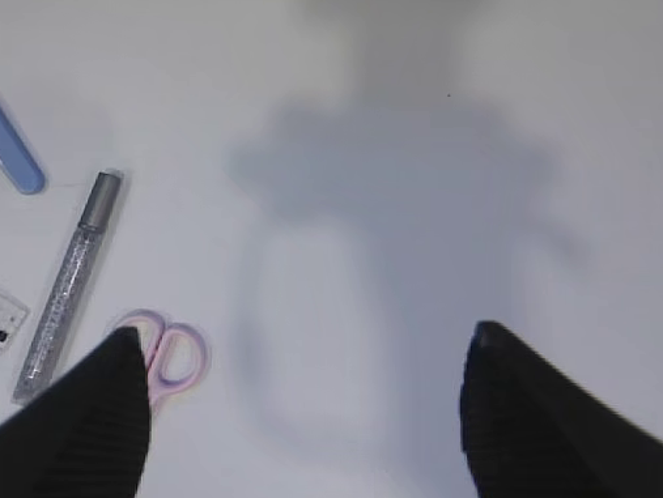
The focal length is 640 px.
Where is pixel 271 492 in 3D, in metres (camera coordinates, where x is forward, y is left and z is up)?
(0.341, 0.031, -0.125)

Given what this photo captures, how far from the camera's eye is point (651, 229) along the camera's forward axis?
0.338 metres

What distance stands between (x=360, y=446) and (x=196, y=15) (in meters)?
0.253

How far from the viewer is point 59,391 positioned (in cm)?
9.3

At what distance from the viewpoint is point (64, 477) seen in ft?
0.273

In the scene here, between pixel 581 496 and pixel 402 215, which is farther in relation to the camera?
pixel 402 215

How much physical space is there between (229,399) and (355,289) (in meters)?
0.088

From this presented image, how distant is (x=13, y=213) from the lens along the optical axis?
14.02 inches

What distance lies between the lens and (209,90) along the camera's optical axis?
1.163ft

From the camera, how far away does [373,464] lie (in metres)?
0.340

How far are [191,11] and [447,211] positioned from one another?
184 millimetres

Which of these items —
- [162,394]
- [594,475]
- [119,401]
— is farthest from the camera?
[162,394]

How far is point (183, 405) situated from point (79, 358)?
0.064m

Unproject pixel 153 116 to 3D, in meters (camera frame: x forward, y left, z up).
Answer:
(0.355, 0.100, 0.075)

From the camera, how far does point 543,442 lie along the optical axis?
0.089 m

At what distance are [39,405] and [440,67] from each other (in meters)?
0.303

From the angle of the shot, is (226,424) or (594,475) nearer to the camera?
(594,475)

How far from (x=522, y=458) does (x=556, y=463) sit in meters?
0.011

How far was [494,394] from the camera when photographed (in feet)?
0.343

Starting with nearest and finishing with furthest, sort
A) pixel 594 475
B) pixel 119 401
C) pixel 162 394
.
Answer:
pixel 594 475
pixel 119 401
pixel 162 394

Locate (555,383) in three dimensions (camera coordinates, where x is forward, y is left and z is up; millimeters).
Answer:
(97, -32, -19)

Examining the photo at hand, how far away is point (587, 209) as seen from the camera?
0.341 m

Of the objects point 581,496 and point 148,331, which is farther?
point 148,331
